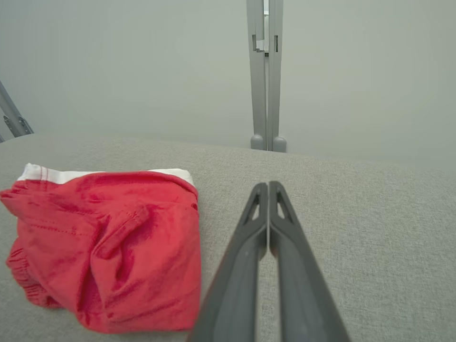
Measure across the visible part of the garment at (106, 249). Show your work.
Physical size ≈ 15.6 cm
Endpoints: (12, 246), (200, 253)
Size in the image = √((200 − 12)² + (253 − 246)²) = 188 px
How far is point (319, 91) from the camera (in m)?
0.589
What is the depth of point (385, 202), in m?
0.286
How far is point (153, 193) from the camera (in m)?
0.229
